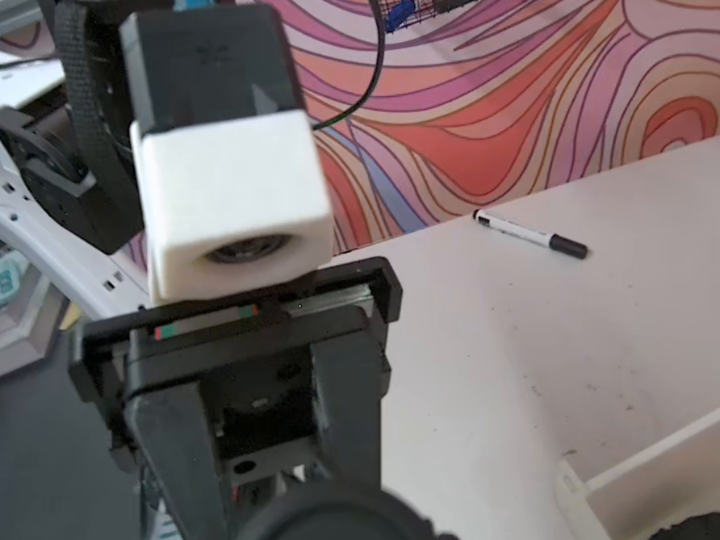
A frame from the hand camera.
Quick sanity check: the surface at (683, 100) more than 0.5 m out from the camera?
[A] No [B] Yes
B
